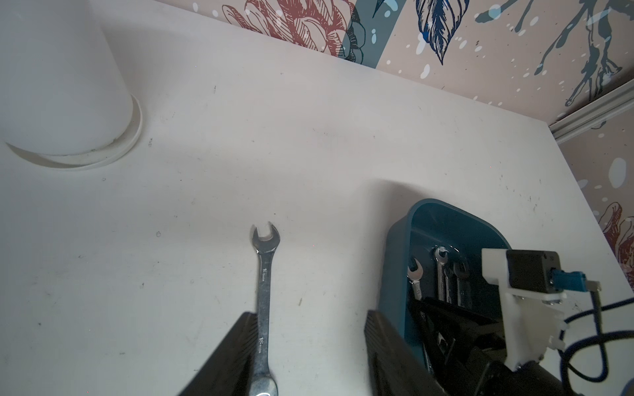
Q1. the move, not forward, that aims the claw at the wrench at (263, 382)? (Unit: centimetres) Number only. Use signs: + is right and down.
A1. [-4.9, +16.1]

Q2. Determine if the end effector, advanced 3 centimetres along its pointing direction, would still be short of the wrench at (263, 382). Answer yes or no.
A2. yes

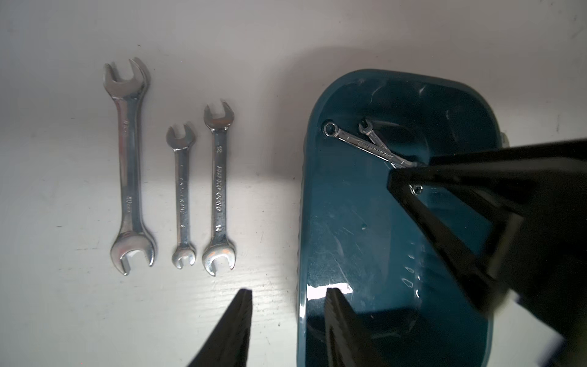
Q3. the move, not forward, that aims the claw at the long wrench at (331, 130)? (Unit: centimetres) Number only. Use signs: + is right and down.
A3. [+4.1, -3.6]

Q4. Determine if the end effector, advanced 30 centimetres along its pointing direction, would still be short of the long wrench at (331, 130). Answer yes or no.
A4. no

